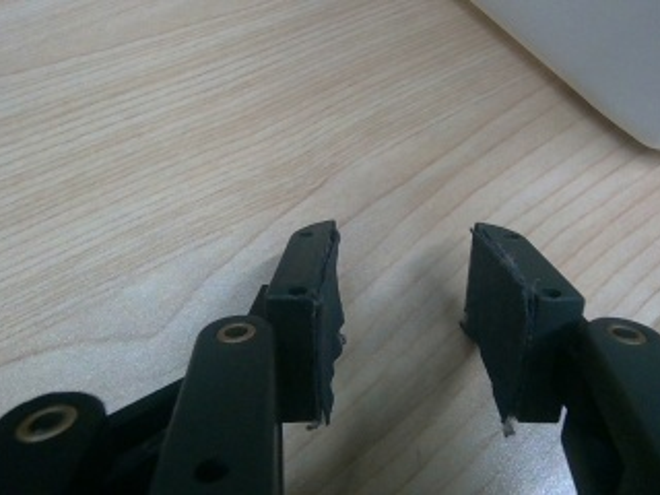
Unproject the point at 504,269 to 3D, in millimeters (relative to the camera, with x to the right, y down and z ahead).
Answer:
(31, 4, 77)

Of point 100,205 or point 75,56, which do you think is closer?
point 100,205

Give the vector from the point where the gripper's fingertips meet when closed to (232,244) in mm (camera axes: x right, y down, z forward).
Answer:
(-43, -8, 7)

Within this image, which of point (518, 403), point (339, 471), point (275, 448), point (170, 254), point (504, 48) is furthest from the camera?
point (504, 48)

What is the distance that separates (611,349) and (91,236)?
0.120 m

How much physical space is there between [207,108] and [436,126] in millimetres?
71

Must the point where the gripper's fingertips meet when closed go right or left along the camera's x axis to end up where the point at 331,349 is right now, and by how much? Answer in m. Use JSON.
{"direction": "left", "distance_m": 0.018}

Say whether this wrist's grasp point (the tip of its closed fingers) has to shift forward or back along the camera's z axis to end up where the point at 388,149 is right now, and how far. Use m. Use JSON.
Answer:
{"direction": "forward", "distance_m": 0.020}

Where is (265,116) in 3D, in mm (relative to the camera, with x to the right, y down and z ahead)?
(-20, -40, 139)

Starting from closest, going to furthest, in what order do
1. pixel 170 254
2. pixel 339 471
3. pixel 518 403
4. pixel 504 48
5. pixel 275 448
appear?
pixel 275 448, pixel 518 403, pixel 339 471, pixel 170 254, pixel 504 48

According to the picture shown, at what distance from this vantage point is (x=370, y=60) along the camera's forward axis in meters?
0.150

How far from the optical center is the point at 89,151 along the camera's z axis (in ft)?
0.440

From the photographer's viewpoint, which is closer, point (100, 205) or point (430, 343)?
point (430, 343)

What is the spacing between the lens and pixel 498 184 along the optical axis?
0.126 metres

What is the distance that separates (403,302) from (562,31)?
9.4 cm

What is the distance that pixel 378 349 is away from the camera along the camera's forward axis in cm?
10.5

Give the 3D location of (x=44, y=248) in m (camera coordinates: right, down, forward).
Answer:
(-0.073, 0.000, 0.120)

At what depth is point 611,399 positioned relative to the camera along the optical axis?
55 millimetres

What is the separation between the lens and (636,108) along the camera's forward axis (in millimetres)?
119

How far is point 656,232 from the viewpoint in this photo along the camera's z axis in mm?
118

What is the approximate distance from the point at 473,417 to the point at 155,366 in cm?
7.3

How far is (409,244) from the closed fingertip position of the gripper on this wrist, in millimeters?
11

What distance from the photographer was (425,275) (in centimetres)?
11.4

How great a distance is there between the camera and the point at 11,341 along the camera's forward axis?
0.109 metres

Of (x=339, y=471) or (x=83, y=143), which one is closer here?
(x=339, y=471)

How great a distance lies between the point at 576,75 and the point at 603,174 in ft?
0.103

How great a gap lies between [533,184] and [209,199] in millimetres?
92
